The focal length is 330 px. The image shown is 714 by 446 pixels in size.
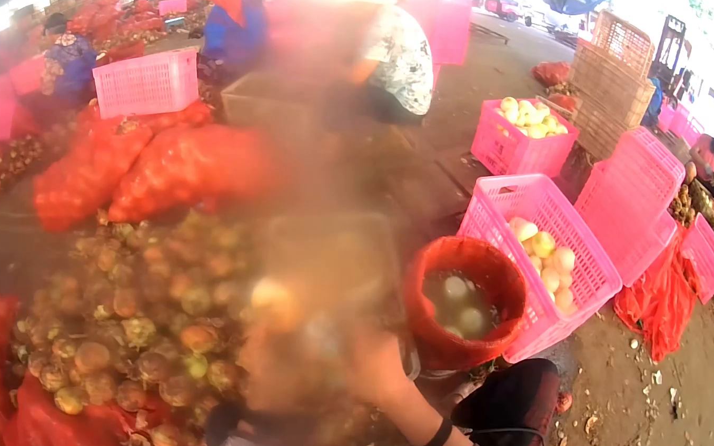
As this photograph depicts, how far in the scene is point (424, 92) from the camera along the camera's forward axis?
1343 millimetres

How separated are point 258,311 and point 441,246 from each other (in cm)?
52.4

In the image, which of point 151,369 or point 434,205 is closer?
point 151,369

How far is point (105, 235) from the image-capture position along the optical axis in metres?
1.01

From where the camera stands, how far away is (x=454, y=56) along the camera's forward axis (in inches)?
93.43

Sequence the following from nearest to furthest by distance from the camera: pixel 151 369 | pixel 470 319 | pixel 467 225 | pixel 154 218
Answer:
1. pixel 151 369
2. pixel 470 319
3. pixel 467 225
4. pixel 154 218

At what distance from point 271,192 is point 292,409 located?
113.5 centimetres

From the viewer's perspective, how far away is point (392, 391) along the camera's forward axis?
1.307 ft

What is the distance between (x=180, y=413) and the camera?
608 millimetres

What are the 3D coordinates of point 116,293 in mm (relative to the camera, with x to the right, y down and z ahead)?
(-625, 202, 672)

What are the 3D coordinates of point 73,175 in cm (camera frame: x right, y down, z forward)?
(-116.0, -18.5, 94.6)

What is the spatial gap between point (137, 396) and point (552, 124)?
1.79 metres

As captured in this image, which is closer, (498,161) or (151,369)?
(151,369)

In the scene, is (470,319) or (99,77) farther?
(99,77)

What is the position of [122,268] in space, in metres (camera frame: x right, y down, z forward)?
(-0.681, 0.149, 0.767)

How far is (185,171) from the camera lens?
1.11 m

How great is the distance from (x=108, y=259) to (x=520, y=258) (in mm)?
1191

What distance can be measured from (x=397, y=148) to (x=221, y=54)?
1.15m

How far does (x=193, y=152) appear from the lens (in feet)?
3.66

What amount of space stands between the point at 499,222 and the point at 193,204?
1.10 metres

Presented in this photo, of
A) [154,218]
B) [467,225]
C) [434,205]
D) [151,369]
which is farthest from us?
[434,205]

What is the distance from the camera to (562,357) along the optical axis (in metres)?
0.98

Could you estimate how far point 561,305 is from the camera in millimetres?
871
